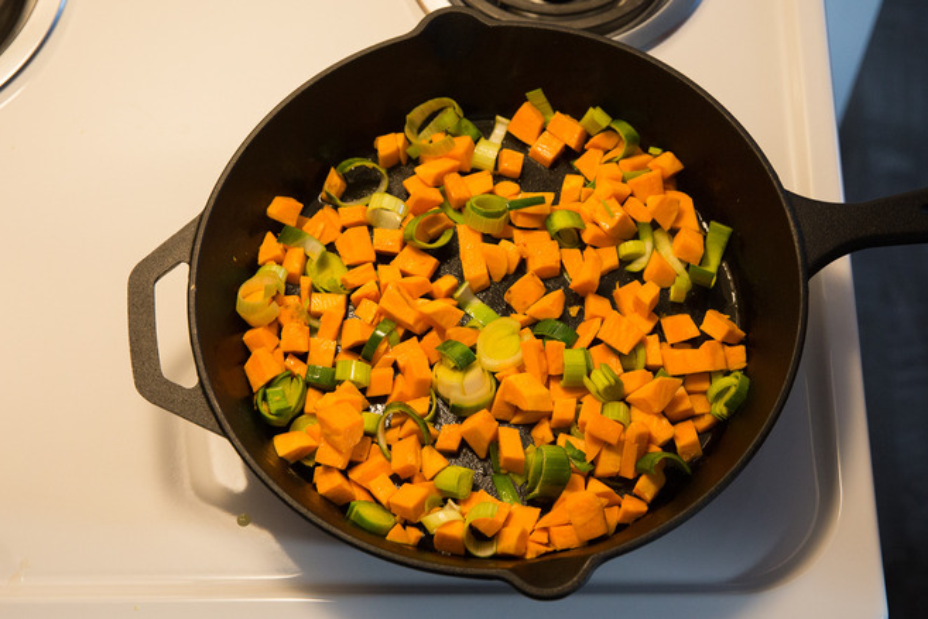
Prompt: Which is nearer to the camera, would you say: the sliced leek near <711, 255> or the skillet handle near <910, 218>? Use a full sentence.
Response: Of the sliced leek near <711, 255> and the skillet handle near <910, 218>, the camera is closer to the skillet handle.

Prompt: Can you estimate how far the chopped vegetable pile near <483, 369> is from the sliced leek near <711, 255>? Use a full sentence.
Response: A straight line from the sliced leek near <711, 255> to the chopped vegetable pile near <483, 369> would be 13.9 cm long.

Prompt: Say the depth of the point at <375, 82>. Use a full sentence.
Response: From where the picture was taken, the point at <375, 82> is about 62.7 cm away.

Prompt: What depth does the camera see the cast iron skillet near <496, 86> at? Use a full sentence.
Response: The image puts the cast iron skillet near <496, 86> at a depth of 65.2 cm.

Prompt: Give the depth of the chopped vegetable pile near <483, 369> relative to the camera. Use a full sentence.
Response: Seen from the camera, the chopped vegetable pile near <483, 369> lies at a depth of 61.0 cm.

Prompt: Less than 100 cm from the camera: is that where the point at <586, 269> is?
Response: Yes.

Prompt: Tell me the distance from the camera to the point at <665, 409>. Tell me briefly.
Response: The depth of the point at <665, 409> is 60.5 cm.

